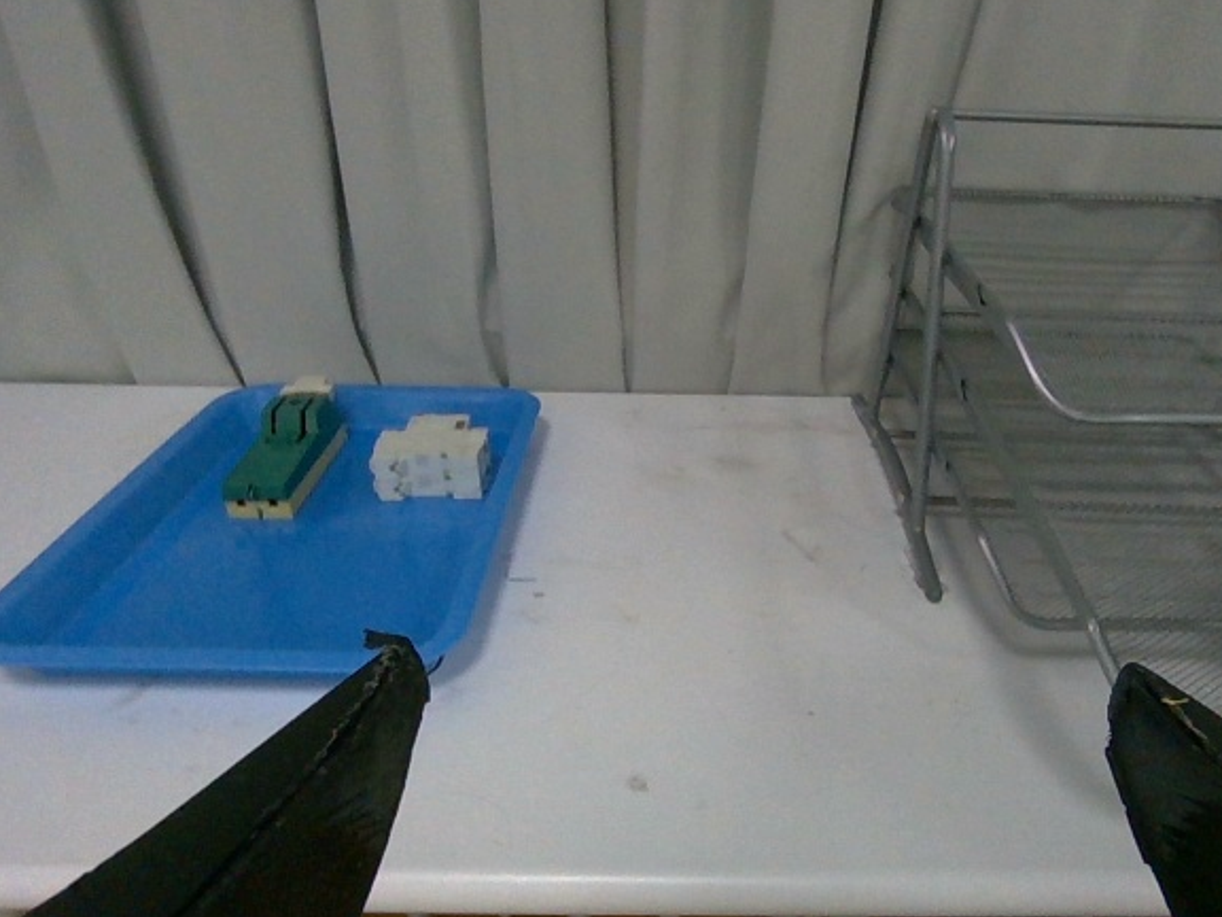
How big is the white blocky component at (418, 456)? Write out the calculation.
True size ≈ 8.3 cm
Opposite edges: (370, 458), (486, 455)
Size in the image = √((486 - 370)² + (458 - 455)²) = 116 px
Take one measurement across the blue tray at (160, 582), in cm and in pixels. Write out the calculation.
True size ≈ 26.8 cm
Opposite edges: (68, 530), (499, 530)
Size in the image = 499 - 68 = 431 px
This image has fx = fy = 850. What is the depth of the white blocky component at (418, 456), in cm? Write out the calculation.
Distance = focal length × true size / size in the image = 850 × 8.3 / 116 = 60.8 cm
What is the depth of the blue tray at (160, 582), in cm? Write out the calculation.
Distance = focal length × true size / size in the image = 850 × 26.8 / 431 = 52.9 cm
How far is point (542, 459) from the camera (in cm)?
67.9
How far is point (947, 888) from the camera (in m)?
0.36
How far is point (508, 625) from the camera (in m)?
0.51
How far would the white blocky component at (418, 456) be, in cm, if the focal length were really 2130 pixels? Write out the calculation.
Distance = focal length × true size / size in the image = 2130 × 8.3 / 116 = 152.4 cm
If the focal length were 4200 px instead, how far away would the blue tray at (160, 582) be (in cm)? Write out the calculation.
Distance = focal length × true size / size in the image = 4200 × 26.8 / 431 = 261.2 cm
